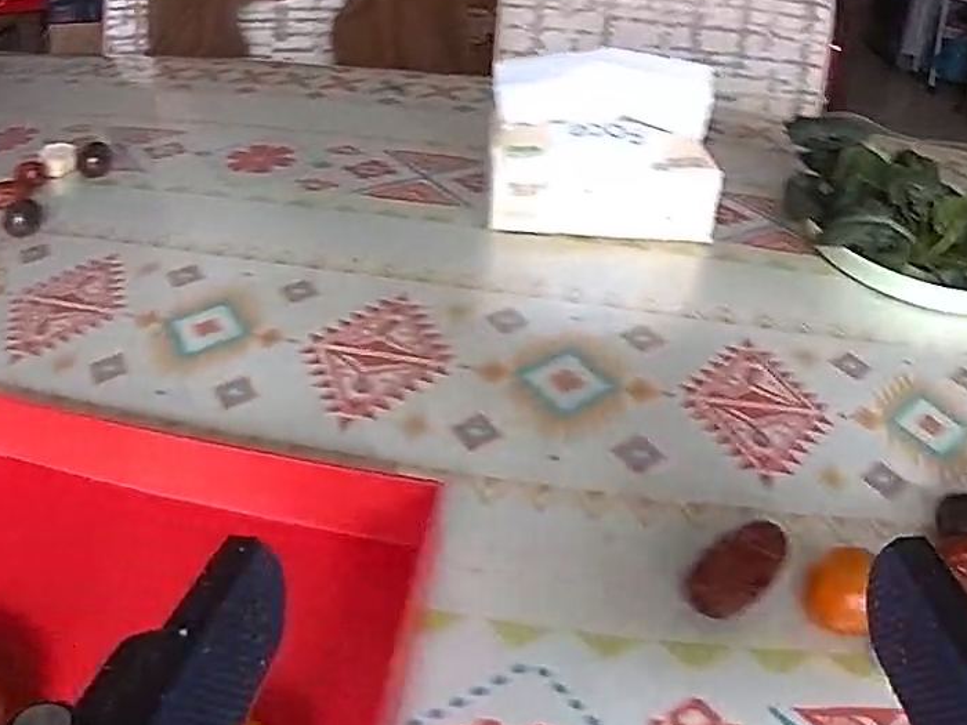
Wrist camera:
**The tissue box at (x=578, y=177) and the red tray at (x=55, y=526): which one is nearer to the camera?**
The red tray.

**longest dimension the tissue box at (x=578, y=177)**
13.8 cm.

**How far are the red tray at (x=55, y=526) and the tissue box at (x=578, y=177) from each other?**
33.8 cm.

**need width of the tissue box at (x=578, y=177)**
7.0 cm.

